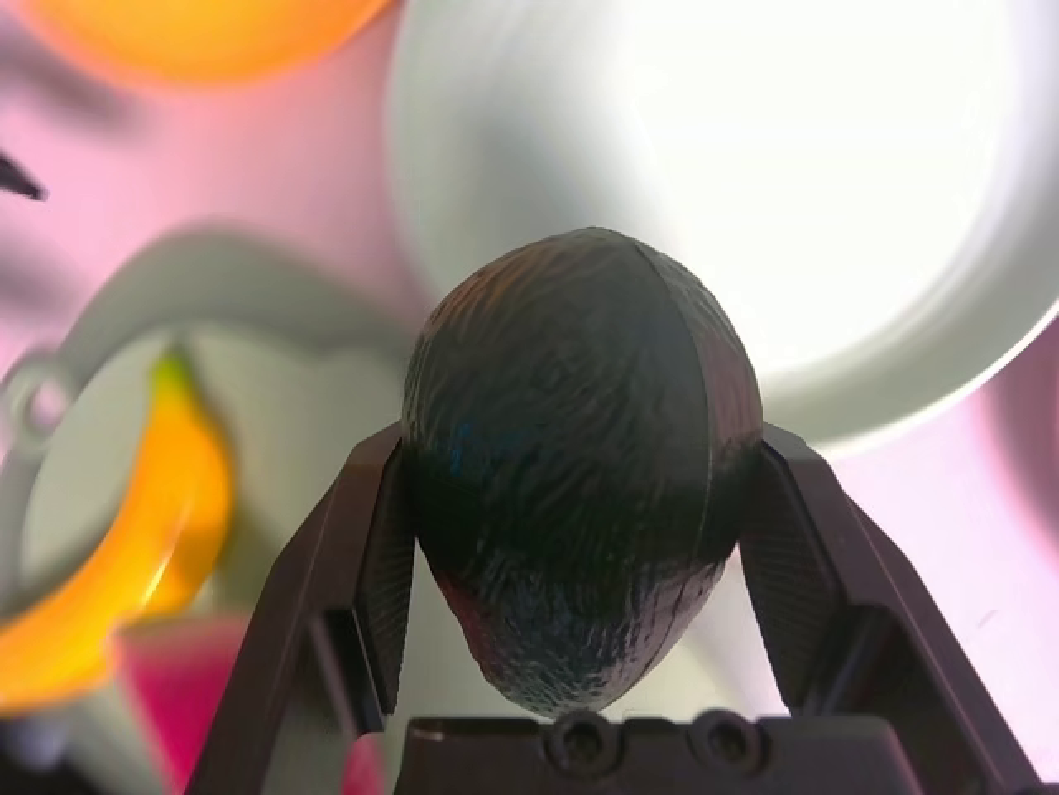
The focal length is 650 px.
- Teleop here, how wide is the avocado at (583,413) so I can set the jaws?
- approx. 6.5 centimetres
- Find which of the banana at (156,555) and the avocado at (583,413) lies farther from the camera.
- the banana
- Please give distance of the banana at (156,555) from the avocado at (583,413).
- approx. 19.2 centimetres
